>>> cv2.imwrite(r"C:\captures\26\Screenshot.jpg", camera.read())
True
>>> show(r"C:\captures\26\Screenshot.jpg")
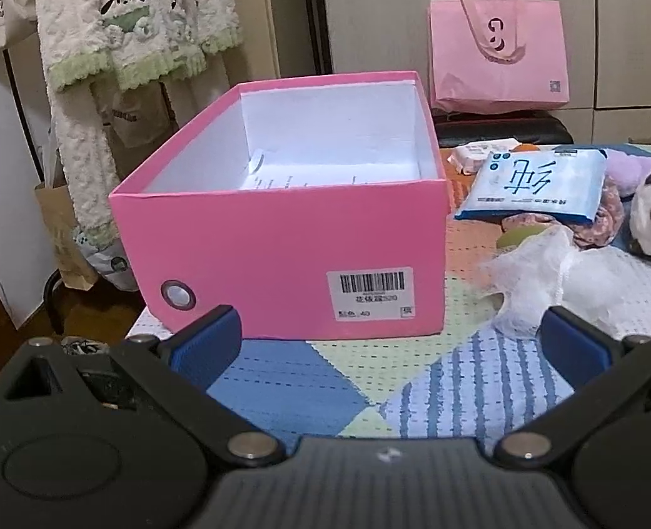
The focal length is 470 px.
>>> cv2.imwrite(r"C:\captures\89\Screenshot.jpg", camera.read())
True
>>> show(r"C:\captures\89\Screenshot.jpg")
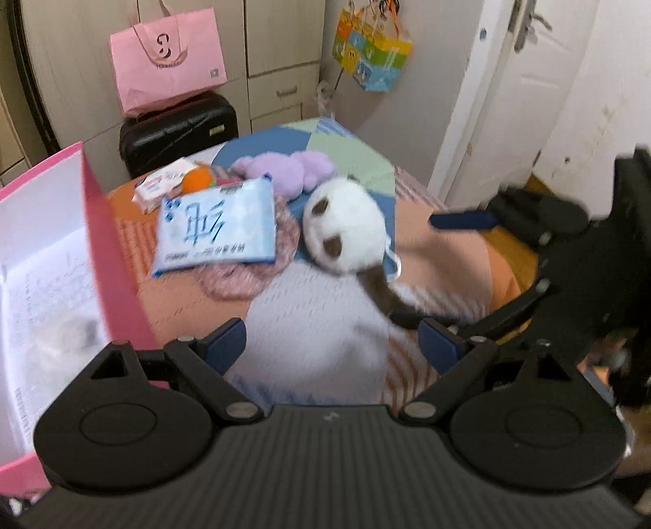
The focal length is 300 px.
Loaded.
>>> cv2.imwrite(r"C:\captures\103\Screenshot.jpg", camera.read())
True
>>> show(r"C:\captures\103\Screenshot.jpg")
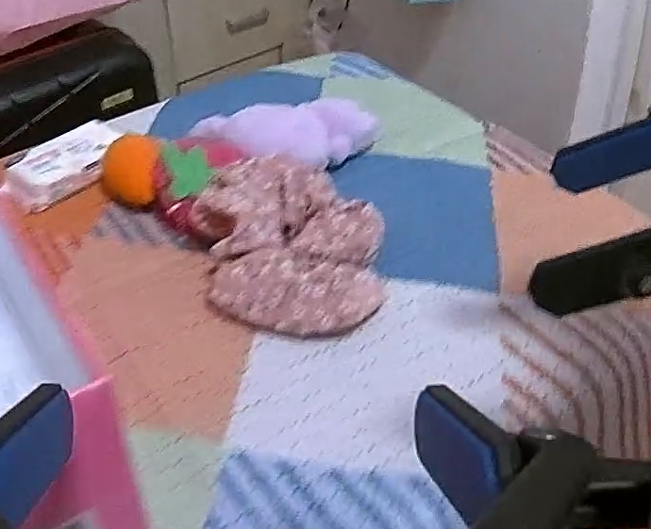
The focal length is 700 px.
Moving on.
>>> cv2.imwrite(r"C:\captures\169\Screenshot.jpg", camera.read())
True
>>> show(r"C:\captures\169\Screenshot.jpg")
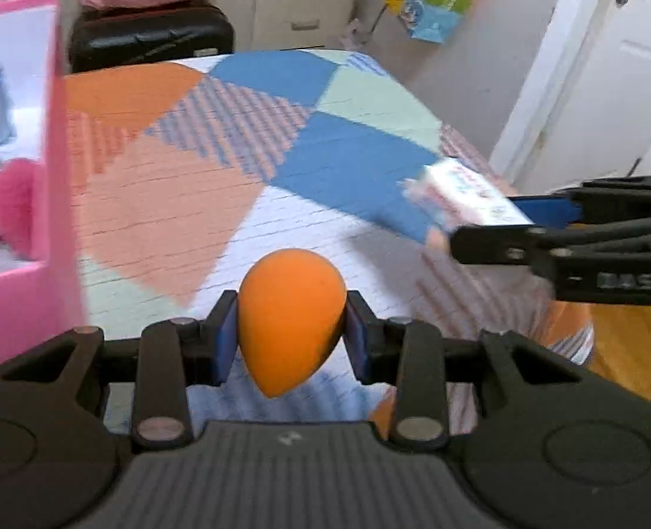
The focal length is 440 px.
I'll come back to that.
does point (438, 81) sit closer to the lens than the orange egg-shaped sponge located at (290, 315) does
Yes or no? no
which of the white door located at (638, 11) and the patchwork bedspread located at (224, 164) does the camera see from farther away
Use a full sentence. Of the white door located at (638, 11) and the patchwork bedspread located at (224, 164), the one sitting further away is the white door.
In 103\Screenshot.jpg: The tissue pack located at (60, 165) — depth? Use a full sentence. In camera coordinates, the tissue pack located at (60, 165) has a depth of 43.6 cm.
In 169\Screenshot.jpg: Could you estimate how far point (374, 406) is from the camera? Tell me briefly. The z-distance from the camera to point (374, 406) is 23.2 cm.
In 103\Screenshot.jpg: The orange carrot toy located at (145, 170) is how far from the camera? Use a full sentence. The camera is separated from the orange carrot toy located at (145, 170) by 42.0 cm.
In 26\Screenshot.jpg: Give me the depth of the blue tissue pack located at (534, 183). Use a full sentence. The blue tissue pack located at (534, 183) is at a depth of 37.4 cm.
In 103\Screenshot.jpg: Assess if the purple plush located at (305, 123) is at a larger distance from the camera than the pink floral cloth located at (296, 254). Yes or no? yes
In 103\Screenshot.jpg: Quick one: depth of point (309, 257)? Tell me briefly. The camera depth at point (309, 257) is 37.3 cm.
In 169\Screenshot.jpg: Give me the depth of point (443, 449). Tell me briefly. From the lens, point (443, 449) is about 6.3 cm away.
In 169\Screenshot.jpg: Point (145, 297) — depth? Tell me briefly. The picture puts point (145, 297) at a depth of 24.5 cm.
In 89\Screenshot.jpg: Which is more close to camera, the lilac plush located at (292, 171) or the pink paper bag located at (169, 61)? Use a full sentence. Weighing the lilac plush located at (292, 171) against the pink paper bag located at (169, 61) for camera distance, the nearer is the lilac plush.
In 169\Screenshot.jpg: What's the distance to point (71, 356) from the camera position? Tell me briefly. The camera sees point (71, 356) at a depth of 7.9 cm.
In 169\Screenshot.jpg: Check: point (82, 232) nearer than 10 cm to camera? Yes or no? no
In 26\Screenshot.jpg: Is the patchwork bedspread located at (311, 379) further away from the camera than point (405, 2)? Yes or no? no
